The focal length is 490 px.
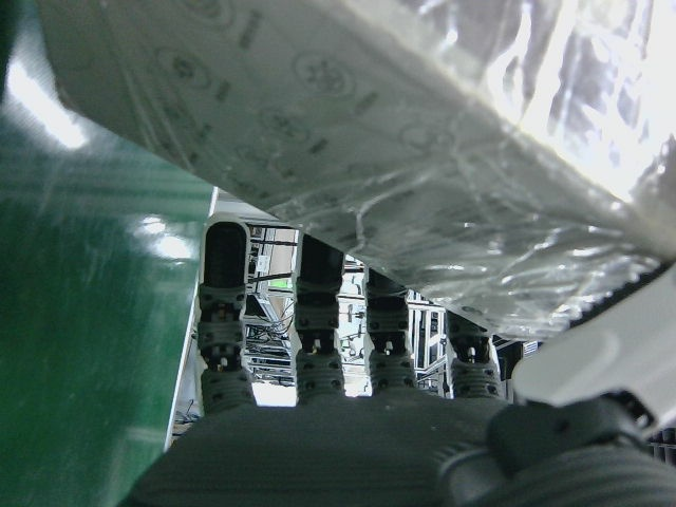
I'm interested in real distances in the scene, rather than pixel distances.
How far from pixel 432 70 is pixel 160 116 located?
54 mm

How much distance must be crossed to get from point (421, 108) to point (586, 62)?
3.2 centimetres

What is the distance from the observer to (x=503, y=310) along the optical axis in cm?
13.8

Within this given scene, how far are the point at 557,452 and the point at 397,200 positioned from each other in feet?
0.186

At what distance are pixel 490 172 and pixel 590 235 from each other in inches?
1.05

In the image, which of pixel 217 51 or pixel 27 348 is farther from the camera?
pixel 27 348

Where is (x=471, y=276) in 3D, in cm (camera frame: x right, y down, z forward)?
(3.4, 0.5, 12.7)

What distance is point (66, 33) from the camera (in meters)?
0.105

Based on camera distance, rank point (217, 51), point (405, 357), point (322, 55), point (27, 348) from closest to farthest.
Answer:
point (322, 55) → point (217, 51) → point (27, 348) → point (405, 357)

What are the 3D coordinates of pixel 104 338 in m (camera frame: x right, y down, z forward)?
(-0.088, 0.030, 0.182)

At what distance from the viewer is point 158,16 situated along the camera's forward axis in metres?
0.087

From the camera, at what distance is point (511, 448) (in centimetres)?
9.2

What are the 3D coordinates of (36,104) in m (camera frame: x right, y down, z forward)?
(-0.074, -0.037, 0.119)

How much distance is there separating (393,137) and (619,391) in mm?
61

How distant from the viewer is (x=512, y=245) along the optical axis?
11.1cm

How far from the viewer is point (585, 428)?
0.086m

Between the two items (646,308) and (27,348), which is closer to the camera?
(646,308)

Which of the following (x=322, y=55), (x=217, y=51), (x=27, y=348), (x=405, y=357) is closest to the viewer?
(x=322, y=55)

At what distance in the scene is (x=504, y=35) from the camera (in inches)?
3.50

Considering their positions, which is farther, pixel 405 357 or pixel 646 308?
pixel 405 357

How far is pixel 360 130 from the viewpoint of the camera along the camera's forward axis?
0.087 meters

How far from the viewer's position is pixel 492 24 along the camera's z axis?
0.294ft
